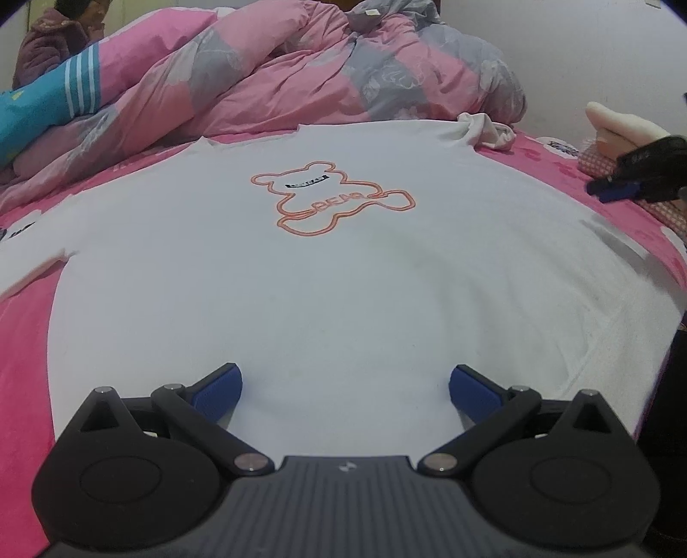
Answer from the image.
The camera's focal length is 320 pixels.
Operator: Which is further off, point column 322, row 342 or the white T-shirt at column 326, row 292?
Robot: white T-shirt at column 326, row 292
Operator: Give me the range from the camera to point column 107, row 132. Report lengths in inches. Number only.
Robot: 15.3
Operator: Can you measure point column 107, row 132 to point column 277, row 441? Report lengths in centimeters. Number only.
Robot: 57.9
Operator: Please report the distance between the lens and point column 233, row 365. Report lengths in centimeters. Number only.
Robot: 13.0
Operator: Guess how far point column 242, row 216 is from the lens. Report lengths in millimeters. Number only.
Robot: 266
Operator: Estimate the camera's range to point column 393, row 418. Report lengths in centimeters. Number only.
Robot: 12.9
